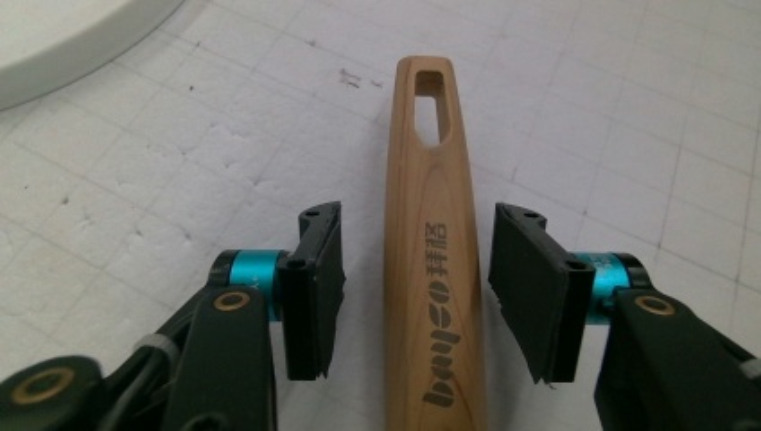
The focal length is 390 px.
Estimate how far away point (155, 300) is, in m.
0.104
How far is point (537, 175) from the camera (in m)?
0.123
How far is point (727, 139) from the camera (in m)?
0.131
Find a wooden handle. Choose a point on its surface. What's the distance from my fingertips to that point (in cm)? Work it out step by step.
Where the fingertips would meet: pixel (416, 236), depth ≈ 11.2 cm
Wooden handle: pixel (431, 261), depth ≈ 8.7 cm
Ahead = object depth - fingertip depth = 8.7 - 11.2 = -2.5 cm
Right of the fingertips ≈ 0.1 cm
Down from the fingertips ≈ 0.4 cm
Total distance = sqrt(ahead^2 + right^2 + down^2) = sqrt((-2.5)^2 + 0.1^2 + 0.4^2) = 2.5 cm
